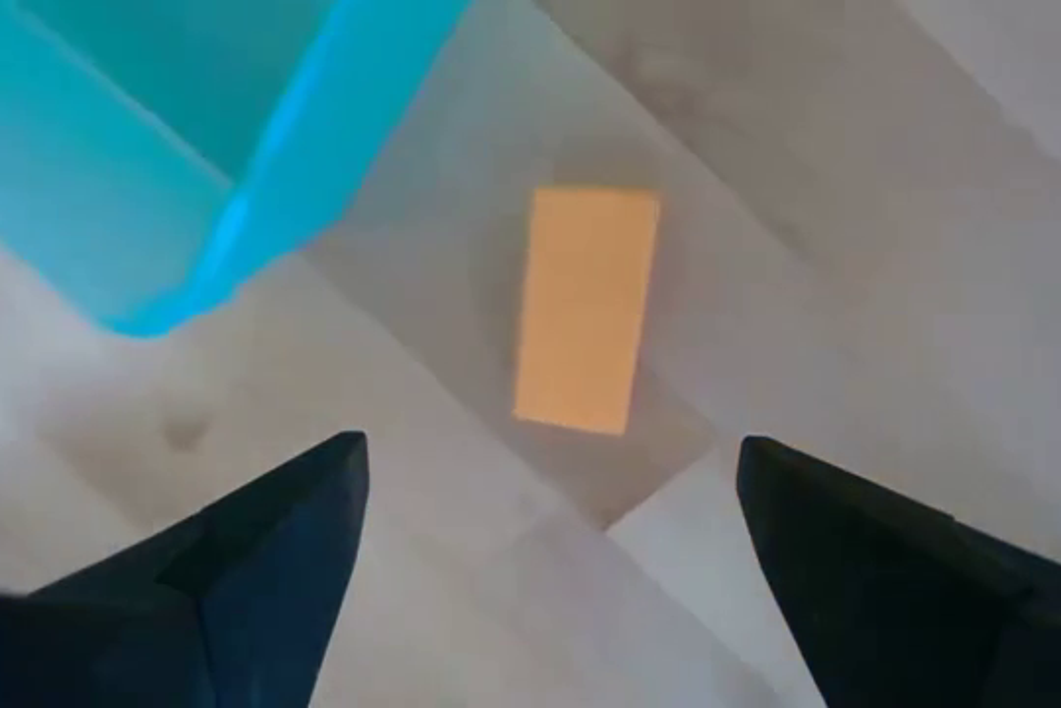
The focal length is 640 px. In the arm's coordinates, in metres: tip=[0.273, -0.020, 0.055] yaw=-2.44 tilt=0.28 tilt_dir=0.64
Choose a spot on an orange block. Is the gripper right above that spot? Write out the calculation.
Orange block: pixel (588, 307)
Spot straight below the gripper: (604, 346)
Offset right in the picture ≈ -0.004 m
Offset up in the picture ≈ 0.010 m
Picture right, in the arm's axes = (cos(yaw), sin(yaw)) = (cos(-2.44), sin(-2.44)) = (-0.764, -0.645)
Picture up, in the arm's axes = (-sin(yaw), cos(yaw)) = (0.645, -0.764)
Move = offset right · picture right + offset up · picture up = -0.004 · (-0.764, -0.645) + 0.010 · (0.645, -0.764) = (0.010, -0.005) m
Goal = tip + move = (0.273, -0.020) + (0.010, -0.005) = (0.283, -0.025) m
Length of the move = √(0.010² + (-0.005)²) = 0.011 m
Lined up (within 0.02 m)? 0.011 < 0.02, so yes
